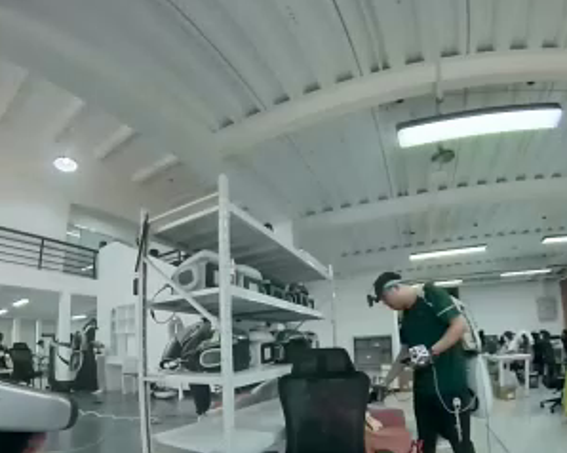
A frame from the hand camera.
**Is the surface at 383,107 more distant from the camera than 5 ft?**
Yes

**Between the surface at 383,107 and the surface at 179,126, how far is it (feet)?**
5.2 ft

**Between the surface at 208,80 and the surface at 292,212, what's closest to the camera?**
The surface at 208,80

